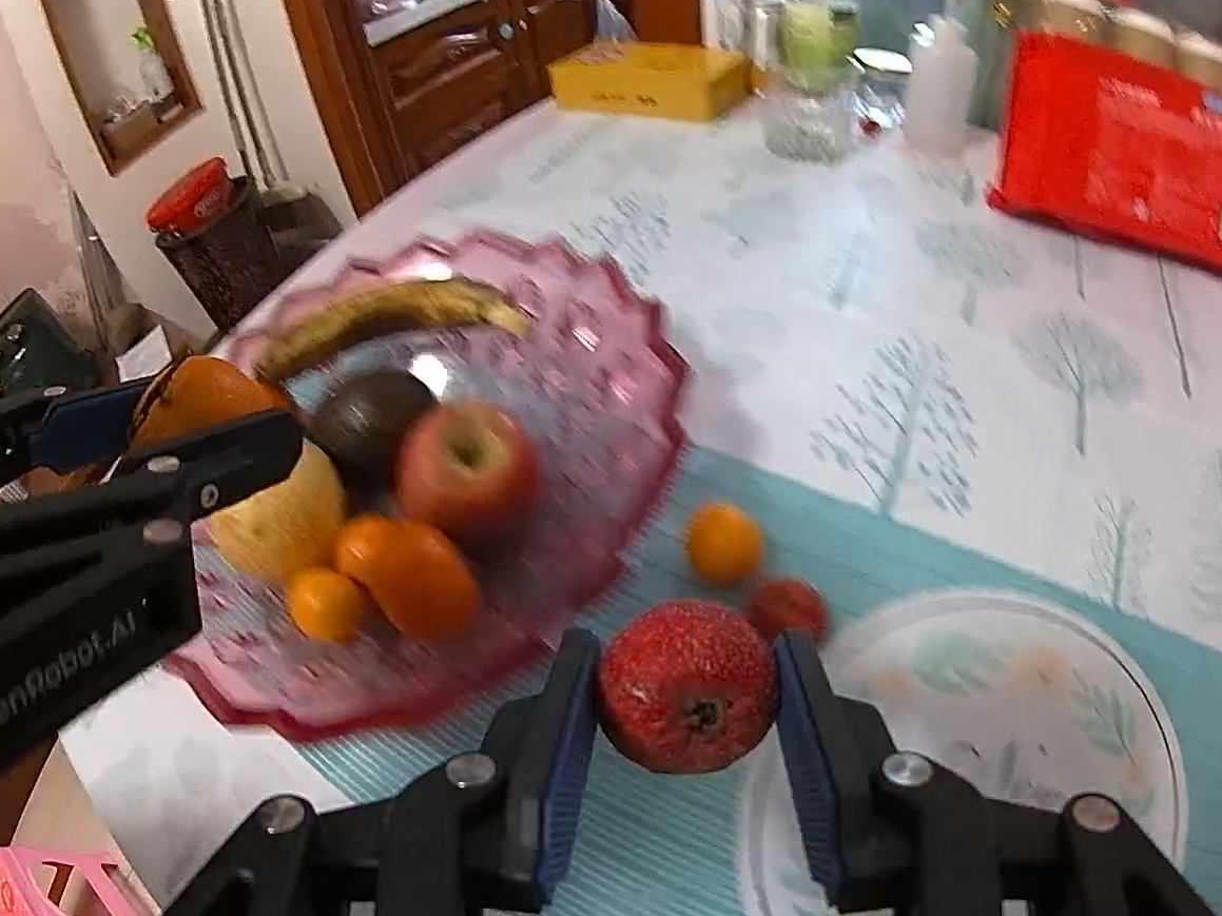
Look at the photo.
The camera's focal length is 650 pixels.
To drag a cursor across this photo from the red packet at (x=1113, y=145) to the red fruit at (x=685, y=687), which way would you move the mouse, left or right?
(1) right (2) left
2
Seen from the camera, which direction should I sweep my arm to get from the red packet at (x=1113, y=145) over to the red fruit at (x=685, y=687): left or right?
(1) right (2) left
2
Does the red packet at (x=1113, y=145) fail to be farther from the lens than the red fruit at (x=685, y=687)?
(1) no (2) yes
1
